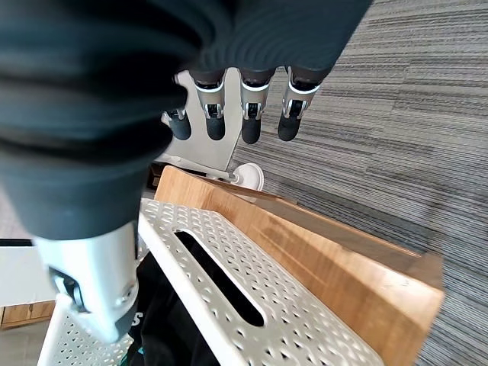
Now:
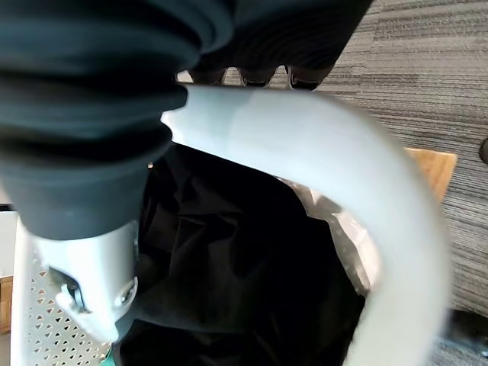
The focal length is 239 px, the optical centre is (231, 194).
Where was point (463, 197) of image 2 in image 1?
[471, 274]
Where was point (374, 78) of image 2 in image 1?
[391, 145]
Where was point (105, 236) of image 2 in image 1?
on the gripper
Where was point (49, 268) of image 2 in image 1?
on the gripper
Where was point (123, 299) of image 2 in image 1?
on the gripper
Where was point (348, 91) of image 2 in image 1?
[365, 152]
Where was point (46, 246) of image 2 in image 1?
on the gripper
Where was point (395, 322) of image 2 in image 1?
out of view
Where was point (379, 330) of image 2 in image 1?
out of view
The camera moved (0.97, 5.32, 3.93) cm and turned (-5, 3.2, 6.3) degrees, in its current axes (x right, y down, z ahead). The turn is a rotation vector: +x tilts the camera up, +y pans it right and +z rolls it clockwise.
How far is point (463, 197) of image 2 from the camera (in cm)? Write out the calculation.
Match in image 1: (471, 274)
Lens distortion: small
Corrected for the turn = (471, 274) rotated by (5, -3.2, -6.3) degrees = (447, 224)
Parallax in y = 224 - 197 = 27 px
Pixels from centre = 224 - 194 = 30 px
Depth = (focal length · move down - pixels from centre · move ahead) / parallax = (239 · 5.32 - 30 · 3.93) / 27 = (1271.48 - 117.9) / 27 = 1153.58 / 27 = 42.7 cm
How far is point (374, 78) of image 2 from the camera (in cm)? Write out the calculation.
Match in image 1: (391, 145)
Lens distortion: small
Corrected for the turn = (391, 145) rotated by (5, -3.2, -6.3) degrees = (369, 108)
Parallax in y = 108 - 78 = 30 px
Pixels from centre = 108 - 194 = -86 px
Depth = (focal length · move down - pixels from centre · move ahead) / parallax = (239 · 5.32 - (-86) · 3.93) / 30 = (1271.48 - (-337.98)) / 30 = 1609.46 / 30 = 53.6 cm
